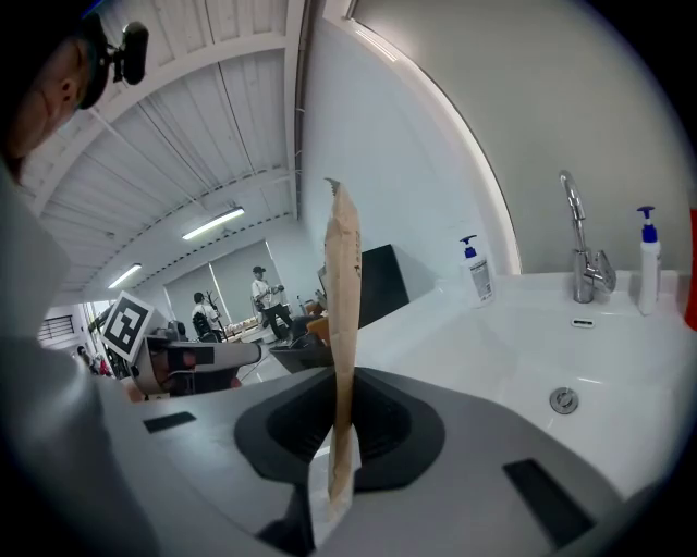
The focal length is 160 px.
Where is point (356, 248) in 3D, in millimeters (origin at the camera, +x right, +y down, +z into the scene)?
(6, -21, 102)

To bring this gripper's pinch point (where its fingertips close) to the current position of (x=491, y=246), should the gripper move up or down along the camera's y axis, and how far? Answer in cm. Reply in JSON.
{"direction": "up", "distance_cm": 16.7}

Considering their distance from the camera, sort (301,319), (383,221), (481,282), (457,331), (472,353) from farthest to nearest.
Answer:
(301,319) → (383,221) → (481,282) → (457,331) → (472,353)

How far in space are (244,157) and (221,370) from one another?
2557 mm

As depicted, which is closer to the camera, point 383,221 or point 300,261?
point 383,221

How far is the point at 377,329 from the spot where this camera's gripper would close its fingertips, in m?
0.414

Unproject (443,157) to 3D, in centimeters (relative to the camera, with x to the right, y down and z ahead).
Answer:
(31.2, -40.8, 41.5)

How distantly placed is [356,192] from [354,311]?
1114mm

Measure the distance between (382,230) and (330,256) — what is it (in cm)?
89.4

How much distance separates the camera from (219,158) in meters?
1.421

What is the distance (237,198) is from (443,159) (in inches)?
116.54

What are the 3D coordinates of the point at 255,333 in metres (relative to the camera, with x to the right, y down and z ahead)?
(-1.993, 1.104, 3.222)

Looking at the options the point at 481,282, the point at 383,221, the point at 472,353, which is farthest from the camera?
the point at 383,221

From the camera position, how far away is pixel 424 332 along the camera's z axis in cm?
38.2

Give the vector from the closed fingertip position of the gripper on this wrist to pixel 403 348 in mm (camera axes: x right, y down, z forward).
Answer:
(132, 96, 239)

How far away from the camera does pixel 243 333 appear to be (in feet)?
10.411

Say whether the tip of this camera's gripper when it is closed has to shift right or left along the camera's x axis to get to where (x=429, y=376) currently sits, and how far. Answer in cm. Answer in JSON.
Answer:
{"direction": "right", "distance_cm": 14.2}

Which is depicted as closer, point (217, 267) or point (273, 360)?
point (273, 360)

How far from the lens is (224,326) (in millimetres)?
3072

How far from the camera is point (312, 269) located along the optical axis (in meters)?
3.403

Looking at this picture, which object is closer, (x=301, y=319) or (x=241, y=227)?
(x=301, y=319)

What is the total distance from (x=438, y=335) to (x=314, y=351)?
727 millimetres

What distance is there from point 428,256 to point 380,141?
0.580 metres

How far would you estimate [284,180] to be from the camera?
87.49 inches

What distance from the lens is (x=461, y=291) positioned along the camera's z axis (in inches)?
20.63

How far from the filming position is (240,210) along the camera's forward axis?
2.159m

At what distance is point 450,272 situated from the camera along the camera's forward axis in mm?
592
